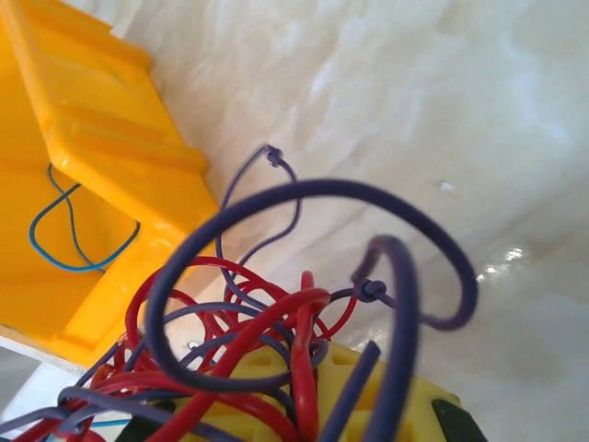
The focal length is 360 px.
What depth would a depth sensor at the camera report for the yellow box located at (101,120)? Tell me briefly. The yellow box located at (101,120) sits about 14.7 centimetres away.
Quick one: depth of pixel (55,338)? Tell me briefly. Its depth is about 18.8 centimetres.
Length of the straight line joining pixel (164,62) and pixel (356,59)? Tell me briefly. Roughly 13.4 centimetres in a straight line.
At what distance from the camera does pixel (226,127) appear? Tell me briefly. Close to 18.8 centimetres.
Pixel (549,308) is how far from the camera? Tell me briefly. Close to 10.6 centimetres.
